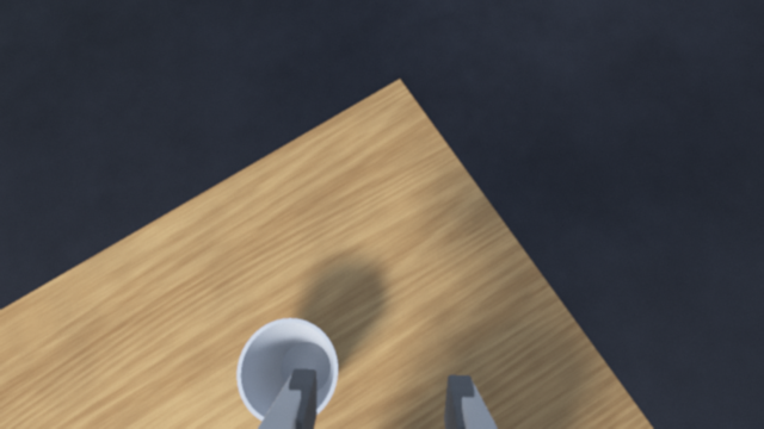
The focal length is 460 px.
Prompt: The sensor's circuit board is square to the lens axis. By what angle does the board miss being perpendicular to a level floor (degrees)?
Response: ~73 degrees

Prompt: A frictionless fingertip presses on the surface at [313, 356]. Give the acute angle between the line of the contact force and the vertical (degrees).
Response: ~0 degrees

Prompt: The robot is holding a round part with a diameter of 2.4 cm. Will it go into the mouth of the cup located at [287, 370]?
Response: yes

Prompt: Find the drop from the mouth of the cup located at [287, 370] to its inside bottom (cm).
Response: ~3.4 cm

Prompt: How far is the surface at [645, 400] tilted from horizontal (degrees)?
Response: ~0 degrees

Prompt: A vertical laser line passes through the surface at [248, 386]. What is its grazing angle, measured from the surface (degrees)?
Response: ~13 degrees

